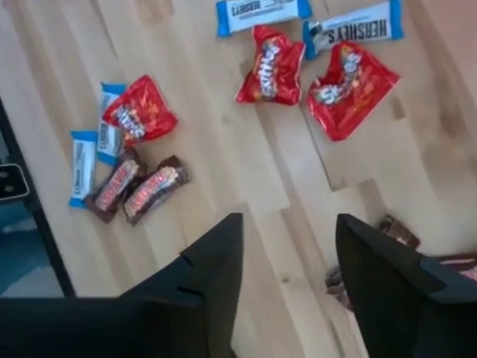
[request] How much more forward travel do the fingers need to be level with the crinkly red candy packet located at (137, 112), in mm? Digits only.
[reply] 253
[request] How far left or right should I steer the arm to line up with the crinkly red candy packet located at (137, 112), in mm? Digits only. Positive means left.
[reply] +151
